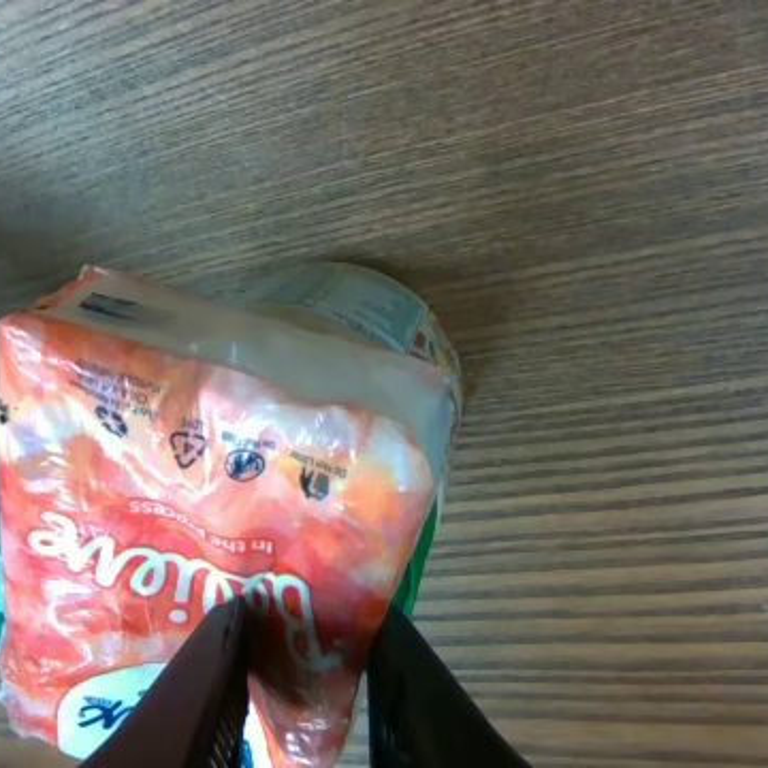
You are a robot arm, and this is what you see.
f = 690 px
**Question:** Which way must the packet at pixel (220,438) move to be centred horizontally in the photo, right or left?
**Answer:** Right.

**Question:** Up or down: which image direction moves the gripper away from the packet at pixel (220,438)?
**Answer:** Down.

